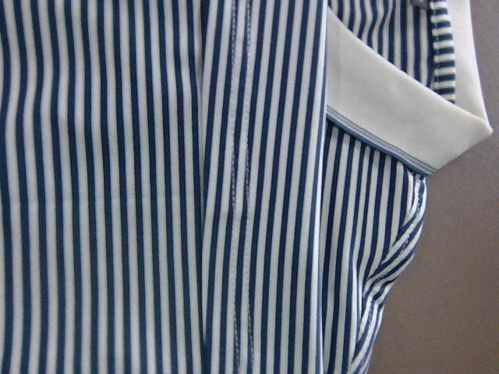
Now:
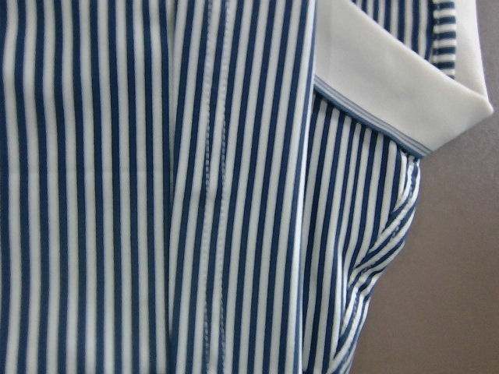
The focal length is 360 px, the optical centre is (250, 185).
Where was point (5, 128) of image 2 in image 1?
[60, 163]
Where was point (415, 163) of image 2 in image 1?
[421, 180]
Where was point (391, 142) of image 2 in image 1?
[398, 163]
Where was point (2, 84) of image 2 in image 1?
[57, 125]
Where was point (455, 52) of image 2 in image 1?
[455, 79]
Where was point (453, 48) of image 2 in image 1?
[453, 75]
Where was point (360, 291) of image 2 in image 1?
[374, 299]
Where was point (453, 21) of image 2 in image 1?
[452, 51]
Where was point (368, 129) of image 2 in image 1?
[377, 151]
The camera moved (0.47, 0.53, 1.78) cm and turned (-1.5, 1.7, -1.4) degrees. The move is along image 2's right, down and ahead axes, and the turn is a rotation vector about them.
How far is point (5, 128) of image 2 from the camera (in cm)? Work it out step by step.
In image 1: (60, 163)
Lens distortion: small
Without the rotation = (60, 163) rotated by (1.5, -1.7, 1.4) degrees = (46, 148)
Disparity in x = 46 - 5 = 41 px
Pixels from centre = 46 - 250 = -204 px
Depth = (focal length * move right - pixels from centre * move ahead) / disparity = (360 * 0.47 - (-204) * 1.78) / 41 = (169.2 - (-363.12)) / 41 = 532.32 / 41 = 13.0 cm
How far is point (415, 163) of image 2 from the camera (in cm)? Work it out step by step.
In image 1: (421, 180)
Lens distortion: small
Without the rotation = (421, 180) rotated by (1.5, -1.7, 1.4) degrees = (408, 175)
Disparity in y = 175 - 163 = 12 px
Pixels from centre = 175 - 185 = -10 px
Depth = (focal length * move down - pixels from centre * move ahead) / disparity = (360 * 0.53 - (-10) * 1.78) / 12 = (190.8 - (-17.8)) / 12 = 208.6 / 12 = 17.4 cm
